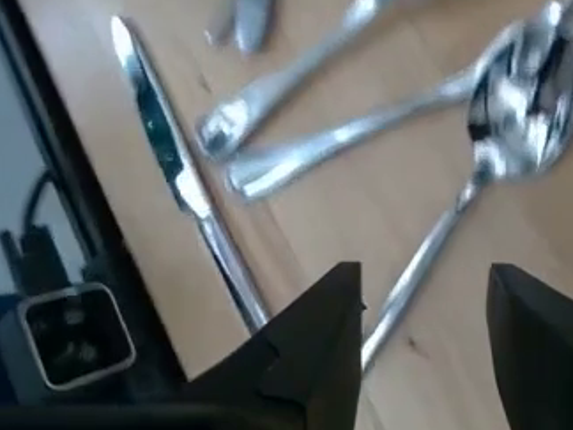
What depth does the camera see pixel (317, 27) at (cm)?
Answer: 23.1 cm.
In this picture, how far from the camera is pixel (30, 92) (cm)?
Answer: 34.8 cm.
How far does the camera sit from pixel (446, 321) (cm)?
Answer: 21.0 cm.
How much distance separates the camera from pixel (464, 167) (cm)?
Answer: 19.9 cm.
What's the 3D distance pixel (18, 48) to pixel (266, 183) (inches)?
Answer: 7.6 in.
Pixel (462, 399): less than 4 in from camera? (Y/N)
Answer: N.
